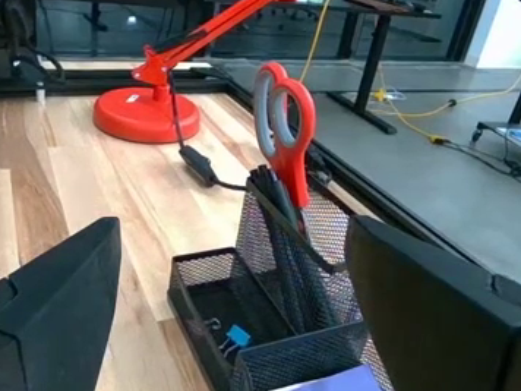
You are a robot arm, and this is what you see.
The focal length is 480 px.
Compared with the jaws, the red-handled scissors near column 283, row 147 is off to the right.
The axial distance from the jaws to the red-handled scissors near column 283, row 147 is 233 millimetres.
